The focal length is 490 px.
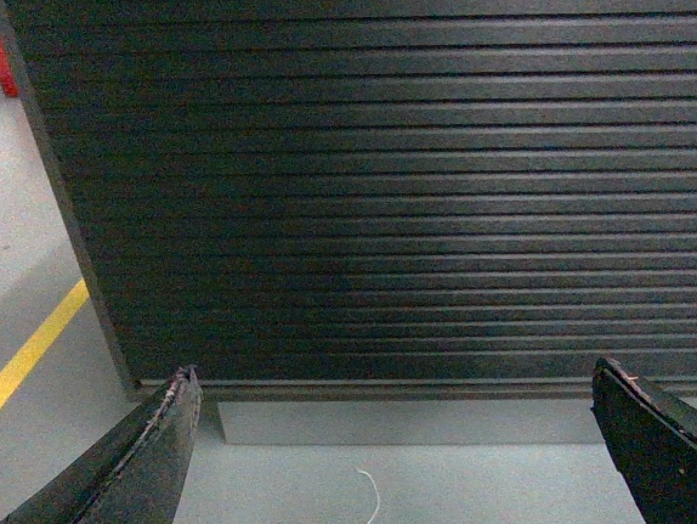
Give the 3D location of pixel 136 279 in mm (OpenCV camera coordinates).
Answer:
(-232, 19, 533)

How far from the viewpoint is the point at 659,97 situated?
42.9 cm

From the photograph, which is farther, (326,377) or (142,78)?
(326,377)

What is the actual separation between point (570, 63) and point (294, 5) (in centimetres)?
23.9

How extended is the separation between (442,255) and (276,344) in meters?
0.225

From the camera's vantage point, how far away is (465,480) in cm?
65.7

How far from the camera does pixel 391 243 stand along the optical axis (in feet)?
1.673

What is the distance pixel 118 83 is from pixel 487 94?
32.8 cm

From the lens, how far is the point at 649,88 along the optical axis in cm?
42.5

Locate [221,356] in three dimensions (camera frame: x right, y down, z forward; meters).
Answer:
(-0.153, 0.114, 0.588)

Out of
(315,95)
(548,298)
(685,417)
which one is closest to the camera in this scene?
(685,417)

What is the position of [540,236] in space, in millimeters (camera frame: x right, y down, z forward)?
(199, -27, 505)

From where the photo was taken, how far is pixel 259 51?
0.417 m

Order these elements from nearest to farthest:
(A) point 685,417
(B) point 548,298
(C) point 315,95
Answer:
(A) point 685,417
(C) point 315,95
(B) point 548,298

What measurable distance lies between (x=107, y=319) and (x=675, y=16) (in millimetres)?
621

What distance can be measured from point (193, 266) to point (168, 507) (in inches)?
18.06

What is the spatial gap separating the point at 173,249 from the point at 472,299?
330 millimetres

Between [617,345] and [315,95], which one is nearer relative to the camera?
[315,95]

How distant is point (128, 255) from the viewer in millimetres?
519

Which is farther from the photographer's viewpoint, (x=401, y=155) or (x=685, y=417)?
(x=401, y=155)

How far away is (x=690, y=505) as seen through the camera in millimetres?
74

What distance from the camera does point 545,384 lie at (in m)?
0.605

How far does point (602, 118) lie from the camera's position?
439mm
